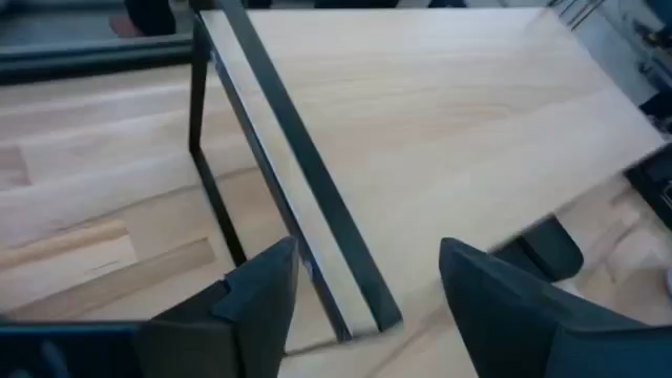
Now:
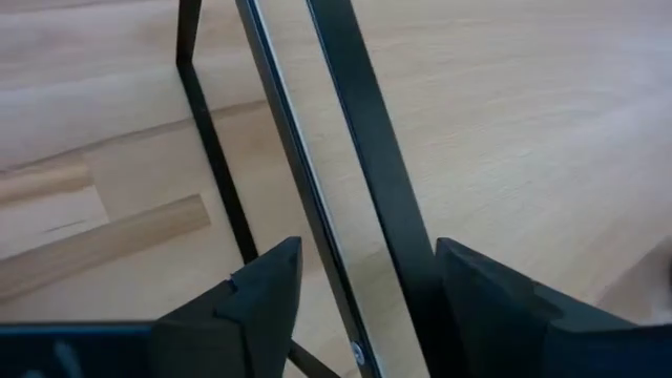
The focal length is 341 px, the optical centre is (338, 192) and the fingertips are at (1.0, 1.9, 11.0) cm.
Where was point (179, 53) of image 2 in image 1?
[191, 142]
